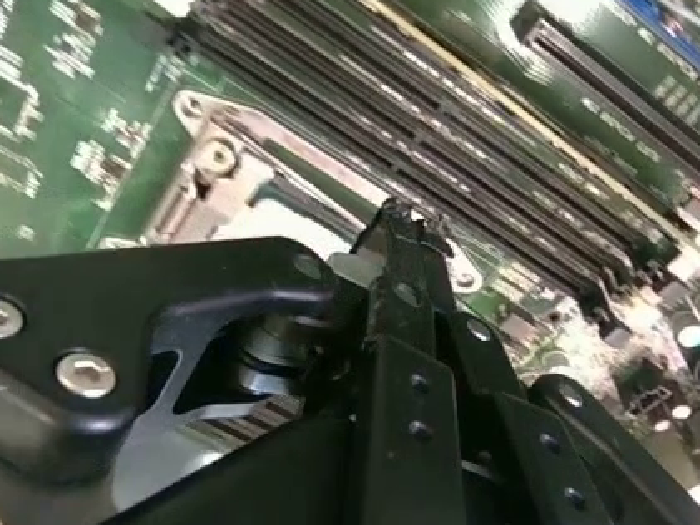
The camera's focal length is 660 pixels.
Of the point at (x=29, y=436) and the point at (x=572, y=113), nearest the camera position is the point at (x=29, y=436).
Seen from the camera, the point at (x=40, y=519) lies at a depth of 6.4 centimeters.
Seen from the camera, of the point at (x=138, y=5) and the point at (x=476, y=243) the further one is the point at (x=476, y=243).
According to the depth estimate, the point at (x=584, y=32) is 16.0 centimeters from the camera.
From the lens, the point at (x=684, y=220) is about 18.4 centimeters away.
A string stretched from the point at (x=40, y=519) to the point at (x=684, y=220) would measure 17.7 centimeters.
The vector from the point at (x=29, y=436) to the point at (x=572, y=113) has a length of 15.0 centimeters.
